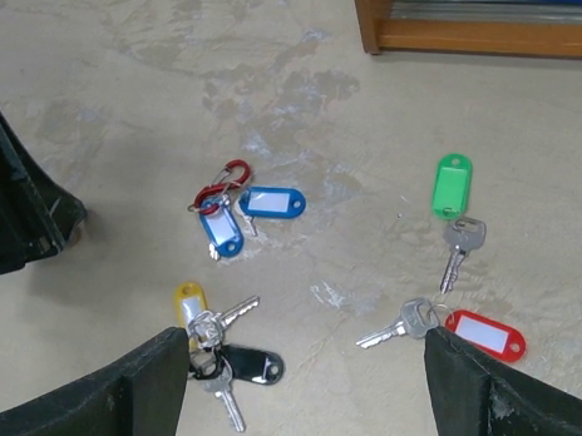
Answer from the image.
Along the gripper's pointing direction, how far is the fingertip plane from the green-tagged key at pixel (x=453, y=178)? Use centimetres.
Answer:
~18.1 centimeters.
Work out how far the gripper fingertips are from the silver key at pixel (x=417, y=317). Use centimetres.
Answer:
~18.0 centimeters.
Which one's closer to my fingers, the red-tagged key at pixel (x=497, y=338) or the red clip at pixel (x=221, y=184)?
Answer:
The red-tagged key.
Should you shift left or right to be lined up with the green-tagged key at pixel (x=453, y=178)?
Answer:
Right.
